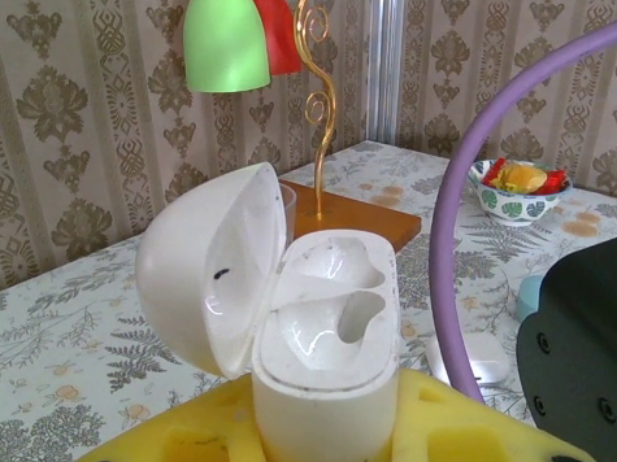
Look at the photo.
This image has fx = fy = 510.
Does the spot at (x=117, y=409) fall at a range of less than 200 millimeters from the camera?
Nope.

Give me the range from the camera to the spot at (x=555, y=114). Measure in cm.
74.4 centimeters.

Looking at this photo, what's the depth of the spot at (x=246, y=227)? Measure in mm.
81 millimeters.

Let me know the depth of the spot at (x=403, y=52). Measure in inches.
34.3 inches.

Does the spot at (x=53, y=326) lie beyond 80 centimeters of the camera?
Nope.

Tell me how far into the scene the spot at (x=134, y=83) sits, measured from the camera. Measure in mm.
555 millimeters.

